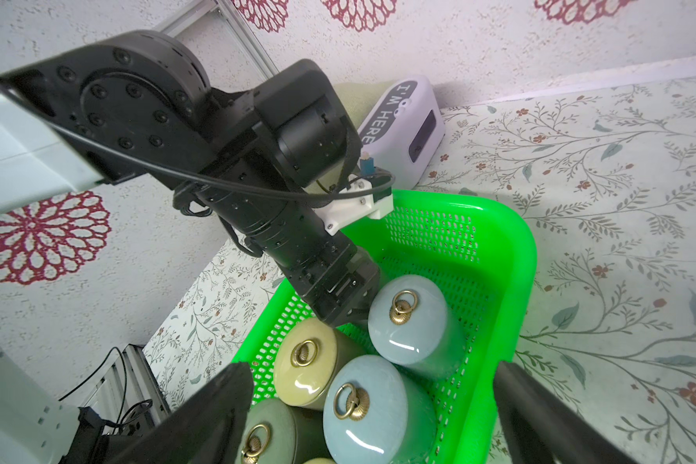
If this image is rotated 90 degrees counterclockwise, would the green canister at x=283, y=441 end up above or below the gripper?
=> Below.
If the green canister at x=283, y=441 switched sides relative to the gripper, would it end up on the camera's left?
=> No.
